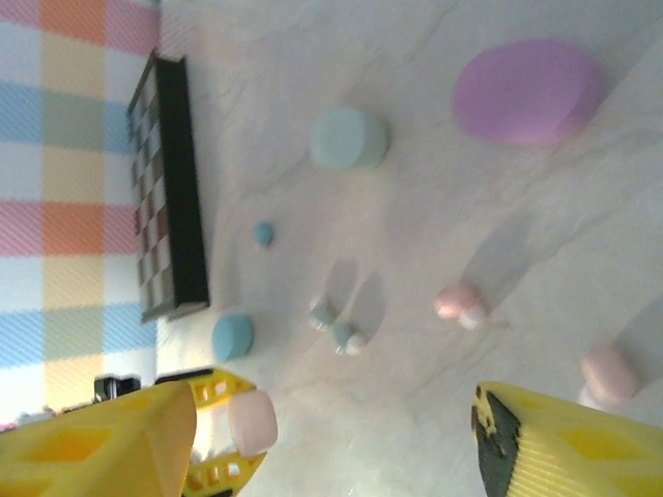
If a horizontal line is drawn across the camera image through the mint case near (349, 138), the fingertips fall below it.
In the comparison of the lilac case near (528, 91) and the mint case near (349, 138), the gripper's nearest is the lilac case.
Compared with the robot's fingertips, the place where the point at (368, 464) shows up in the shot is lower.
